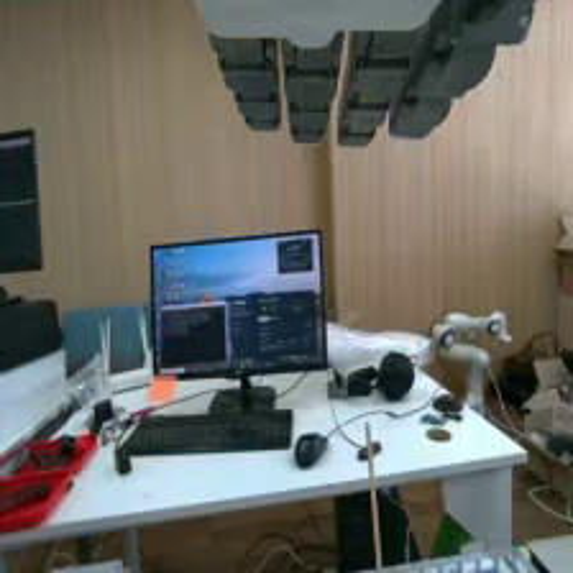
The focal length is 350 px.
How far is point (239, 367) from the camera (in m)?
1.06
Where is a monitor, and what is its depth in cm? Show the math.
Location: (244, 308)
Endpoints: (151, 327), (322, 316)
Size in pixels = √((322 - 151)² + (327 - 316)²) = 171 px
True size ≈ 52.5 cm
Distance = focal length × true size / size in pixels = 350 × 52.5 / 171 = 107.5 cm
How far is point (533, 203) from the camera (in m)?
2.87
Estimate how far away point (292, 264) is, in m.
1.07
